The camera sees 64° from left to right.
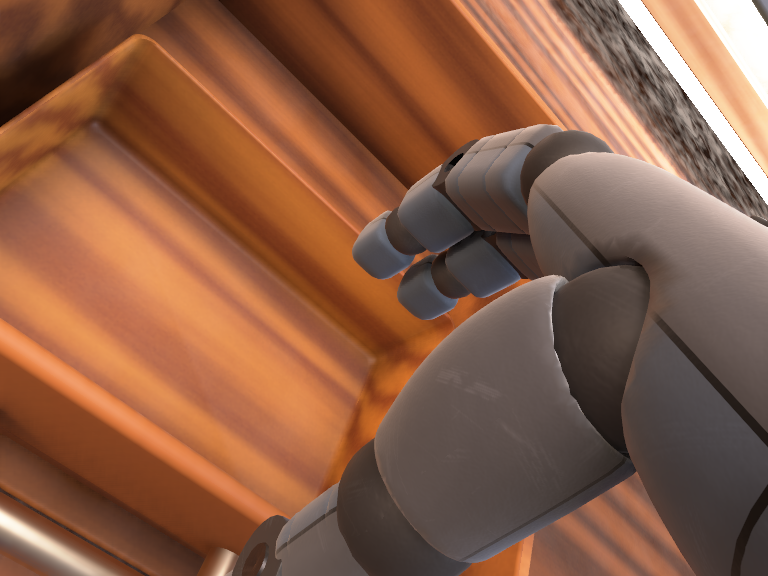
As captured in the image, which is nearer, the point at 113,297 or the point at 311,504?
the point at 311,504

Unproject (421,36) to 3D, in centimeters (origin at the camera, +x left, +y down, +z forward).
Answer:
(-2.4, -15.8, 38.6)

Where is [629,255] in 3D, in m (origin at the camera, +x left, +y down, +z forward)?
(-0.030, -0.004, 0.075)

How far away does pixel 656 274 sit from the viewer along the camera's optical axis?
0.069 meters

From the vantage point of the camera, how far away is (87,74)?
0.793ft

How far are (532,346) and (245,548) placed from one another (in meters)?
0.070

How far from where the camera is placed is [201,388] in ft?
0.971

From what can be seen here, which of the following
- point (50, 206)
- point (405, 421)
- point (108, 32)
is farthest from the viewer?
point (108, 32)

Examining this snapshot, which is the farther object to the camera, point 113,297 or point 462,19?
point 462,19

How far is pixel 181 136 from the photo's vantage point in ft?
0.989

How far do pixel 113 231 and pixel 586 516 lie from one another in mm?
391

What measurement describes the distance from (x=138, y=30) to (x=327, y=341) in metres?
0.207

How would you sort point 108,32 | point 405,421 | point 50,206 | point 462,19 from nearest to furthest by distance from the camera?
point 405,421 → point 50,206 → point 108,32 → point 462,19

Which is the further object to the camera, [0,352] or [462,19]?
[462,19]

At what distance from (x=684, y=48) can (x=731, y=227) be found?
2.928 ft

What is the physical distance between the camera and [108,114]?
0.306 meters

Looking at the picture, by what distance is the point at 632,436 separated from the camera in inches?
2.49

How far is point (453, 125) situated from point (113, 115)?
21.7 cm

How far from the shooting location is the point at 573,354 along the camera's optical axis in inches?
2.77

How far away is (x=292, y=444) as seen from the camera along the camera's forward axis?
12.49 inches

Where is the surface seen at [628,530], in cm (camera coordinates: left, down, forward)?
(-19.9, 19.8, 50.1)

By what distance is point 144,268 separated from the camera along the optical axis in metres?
0.300

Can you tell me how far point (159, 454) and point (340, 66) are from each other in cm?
31.1
